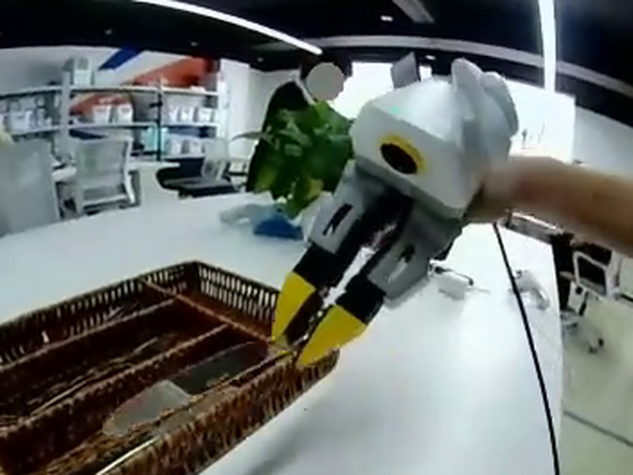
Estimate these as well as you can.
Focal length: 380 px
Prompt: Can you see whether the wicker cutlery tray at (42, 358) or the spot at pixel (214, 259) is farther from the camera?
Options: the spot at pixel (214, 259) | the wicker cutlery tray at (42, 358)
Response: the spot at pixel (214, 259)

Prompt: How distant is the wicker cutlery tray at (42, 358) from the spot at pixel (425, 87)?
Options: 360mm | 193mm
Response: 360mm

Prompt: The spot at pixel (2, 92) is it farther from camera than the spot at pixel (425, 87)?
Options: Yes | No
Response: Yes

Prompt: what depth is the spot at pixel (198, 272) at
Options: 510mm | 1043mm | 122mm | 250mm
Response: 510mm

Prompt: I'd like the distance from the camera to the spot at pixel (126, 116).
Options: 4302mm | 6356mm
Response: 4302mm

